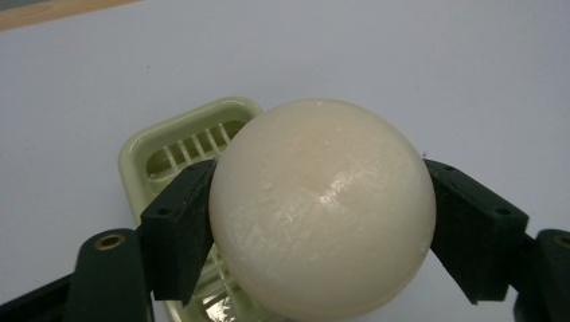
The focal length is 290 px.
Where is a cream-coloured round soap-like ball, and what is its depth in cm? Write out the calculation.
Location: (323, 199)
Endpoints: (210, 209), (434, 209)
Span in pixels = 434 − 210 = 224 px
Real span ≈ 5.9 cm
Depth = focal length × real span / span in pixels = 290 × 5.9 / 224 = 7.6 cm
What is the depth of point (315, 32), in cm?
25.7
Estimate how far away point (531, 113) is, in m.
0.22
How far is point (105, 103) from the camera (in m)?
0.21
